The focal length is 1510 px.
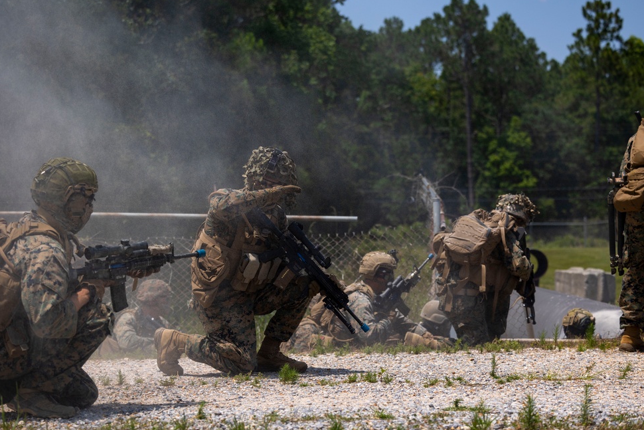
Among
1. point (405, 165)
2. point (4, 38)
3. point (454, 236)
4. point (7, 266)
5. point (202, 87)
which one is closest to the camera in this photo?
point (7, 266)

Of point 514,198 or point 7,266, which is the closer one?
point 7,266

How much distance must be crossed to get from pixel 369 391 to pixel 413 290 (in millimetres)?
9533

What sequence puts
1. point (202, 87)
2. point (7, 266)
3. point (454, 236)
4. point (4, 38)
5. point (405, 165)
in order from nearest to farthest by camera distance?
1. point (7, 266)
2. point (454, 236)
3. point (4, 38)
4. point (202, 87)
5. point (405, 165)

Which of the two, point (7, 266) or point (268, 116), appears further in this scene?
point (268, 116)

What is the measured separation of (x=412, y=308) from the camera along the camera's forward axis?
18534mm

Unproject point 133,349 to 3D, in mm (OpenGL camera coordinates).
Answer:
(-1910, -1363, -15271)

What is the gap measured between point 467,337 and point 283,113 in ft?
84.1

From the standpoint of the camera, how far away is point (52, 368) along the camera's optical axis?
335 inches

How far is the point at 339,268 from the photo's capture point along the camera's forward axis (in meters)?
18.6

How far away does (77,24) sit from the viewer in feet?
94.2

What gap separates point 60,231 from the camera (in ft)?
27.9

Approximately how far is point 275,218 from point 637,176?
10.8 ft

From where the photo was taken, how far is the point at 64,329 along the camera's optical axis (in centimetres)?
799

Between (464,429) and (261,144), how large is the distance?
94.4 feet

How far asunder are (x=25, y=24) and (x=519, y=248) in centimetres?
1523

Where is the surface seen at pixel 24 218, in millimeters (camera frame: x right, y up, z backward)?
(-1659, -18, -8411)

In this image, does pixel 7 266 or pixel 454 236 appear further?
pixel 454 236

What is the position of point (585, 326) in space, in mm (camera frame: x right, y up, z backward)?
(2806, -1186, -16068)

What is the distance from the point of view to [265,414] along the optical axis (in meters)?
8.13

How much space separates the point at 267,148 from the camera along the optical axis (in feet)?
36.6

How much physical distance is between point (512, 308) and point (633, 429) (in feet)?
40.9

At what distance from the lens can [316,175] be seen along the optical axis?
4447cm
